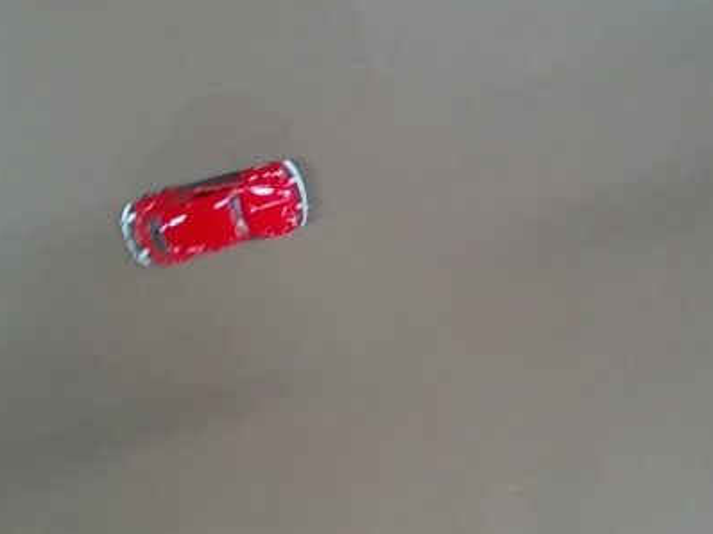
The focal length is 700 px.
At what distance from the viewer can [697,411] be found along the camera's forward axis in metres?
0.54

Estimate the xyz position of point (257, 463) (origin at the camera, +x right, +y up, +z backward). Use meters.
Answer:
(-0.075, -0.148, -0.510)

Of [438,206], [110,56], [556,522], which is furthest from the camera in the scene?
[556,522]

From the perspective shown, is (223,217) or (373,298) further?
(373,298)

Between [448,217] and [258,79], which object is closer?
[258,79]

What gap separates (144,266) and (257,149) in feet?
0.35

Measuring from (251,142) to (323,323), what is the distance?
131mm

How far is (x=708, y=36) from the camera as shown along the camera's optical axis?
461 mm

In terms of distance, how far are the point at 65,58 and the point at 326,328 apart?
0.776ft

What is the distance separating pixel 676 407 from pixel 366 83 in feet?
1.12

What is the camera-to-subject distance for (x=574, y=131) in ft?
1.54

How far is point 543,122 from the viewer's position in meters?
0.47

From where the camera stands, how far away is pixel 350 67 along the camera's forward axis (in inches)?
17.43

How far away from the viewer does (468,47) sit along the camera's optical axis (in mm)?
447

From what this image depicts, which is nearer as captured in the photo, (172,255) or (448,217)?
(172,255)

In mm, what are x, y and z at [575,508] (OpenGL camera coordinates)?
(179, -197, -553)

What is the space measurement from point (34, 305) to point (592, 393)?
0.41m

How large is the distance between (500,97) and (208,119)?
186mm

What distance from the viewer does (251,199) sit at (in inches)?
17.09

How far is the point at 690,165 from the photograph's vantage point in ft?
1.59

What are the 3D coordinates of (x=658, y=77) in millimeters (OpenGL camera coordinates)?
(195, 121, -465)

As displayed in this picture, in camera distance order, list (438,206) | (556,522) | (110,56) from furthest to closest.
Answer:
(556,522) → (438,206) → (110,56)

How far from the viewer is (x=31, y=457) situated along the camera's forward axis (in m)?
0.49
